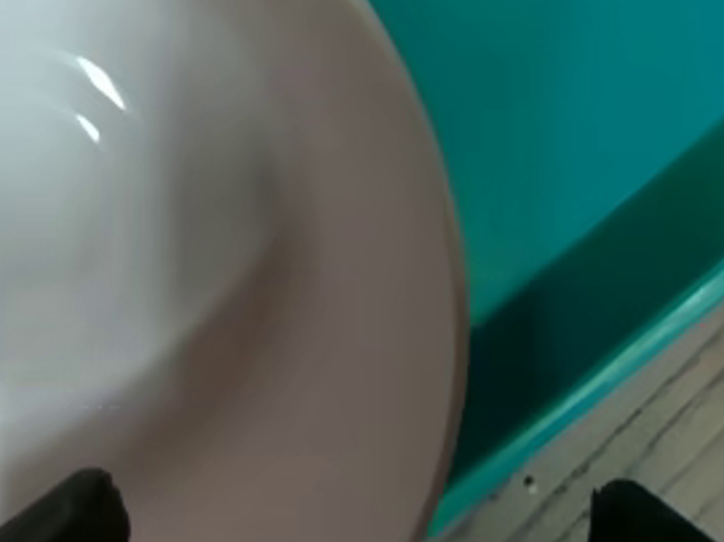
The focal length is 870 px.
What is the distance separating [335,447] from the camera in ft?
0.356

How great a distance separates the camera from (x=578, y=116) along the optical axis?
132mm

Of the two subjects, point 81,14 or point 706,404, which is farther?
point 706,404

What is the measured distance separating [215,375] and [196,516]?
0.064 feet

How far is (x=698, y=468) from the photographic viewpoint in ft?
0.515

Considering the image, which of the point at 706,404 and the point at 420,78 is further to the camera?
the point at 706,404

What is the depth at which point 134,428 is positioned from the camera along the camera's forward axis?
13.1cm

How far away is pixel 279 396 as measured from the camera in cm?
11.8

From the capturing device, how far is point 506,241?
0.450 feet

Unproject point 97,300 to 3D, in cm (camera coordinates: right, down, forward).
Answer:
(-3.9, 0.4, 12.8)

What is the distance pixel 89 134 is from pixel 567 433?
93mm

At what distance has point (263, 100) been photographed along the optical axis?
0.373ft

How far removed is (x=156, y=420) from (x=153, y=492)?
0.034 ft

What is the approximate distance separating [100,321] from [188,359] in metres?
0.014

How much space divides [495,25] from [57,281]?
7.4 cm

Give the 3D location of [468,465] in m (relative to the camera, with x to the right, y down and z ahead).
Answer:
(0.016, 0.029, 0.131)

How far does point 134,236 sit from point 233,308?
0.018 m

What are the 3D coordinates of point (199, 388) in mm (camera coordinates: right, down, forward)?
(-24, 17, 128)

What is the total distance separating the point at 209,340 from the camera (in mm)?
127

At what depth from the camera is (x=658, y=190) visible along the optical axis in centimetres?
13.5

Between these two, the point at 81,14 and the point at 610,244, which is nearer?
the point at 81,14
